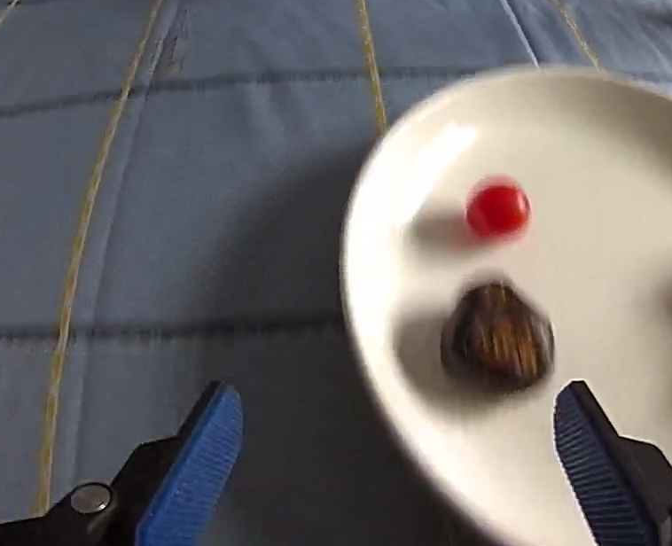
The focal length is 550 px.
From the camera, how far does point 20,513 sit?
183mm

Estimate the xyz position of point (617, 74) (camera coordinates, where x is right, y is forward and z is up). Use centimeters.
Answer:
(19.2, 32.2, 13.8)

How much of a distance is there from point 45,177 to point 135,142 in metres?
0.057

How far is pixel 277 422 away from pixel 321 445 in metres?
0.020

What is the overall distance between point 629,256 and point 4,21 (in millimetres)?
507

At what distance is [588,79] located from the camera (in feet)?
0.857

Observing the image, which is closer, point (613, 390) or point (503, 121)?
point (613, 390)

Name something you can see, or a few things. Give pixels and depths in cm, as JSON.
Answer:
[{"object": "dark brown fruit", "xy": [498, 348], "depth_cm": 18.4}, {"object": "red cherry tomato", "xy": [498, 206], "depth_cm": 22.0}, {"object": "white plate", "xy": [591, 122], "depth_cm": 26.6}]

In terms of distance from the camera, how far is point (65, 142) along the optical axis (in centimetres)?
29.3

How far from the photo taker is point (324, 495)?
7.53 inches

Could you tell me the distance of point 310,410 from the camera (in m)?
0.209

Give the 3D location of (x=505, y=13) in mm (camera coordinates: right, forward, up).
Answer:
(123, 359, 194)

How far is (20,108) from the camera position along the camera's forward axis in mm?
313

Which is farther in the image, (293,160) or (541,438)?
(293,160)

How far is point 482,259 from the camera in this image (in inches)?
9.13

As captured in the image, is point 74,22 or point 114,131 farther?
point 74,22

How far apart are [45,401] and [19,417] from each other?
0.051ft

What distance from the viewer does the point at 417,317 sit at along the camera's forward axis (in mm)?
213
